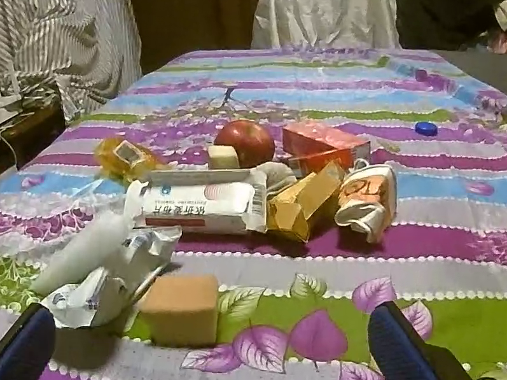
Q: The crushed cup sits toward which compass direction, west or east, if this photo was taken with the camera level and looking south?
[A] east [B] west
A: [B]
Q: Would a leftward swipe starting at the sponge block located at (x=182, y=308), as seen by the camera, head toward the crushed cup?
[A] no [B] yes
A: [A]
Q: If a lamp at the camera lit two equally pale objects, which would get more light, the sponge block located at (x=182, y=308) or the red apple?
[A] the red apple [B] the sponge block
A: [B]
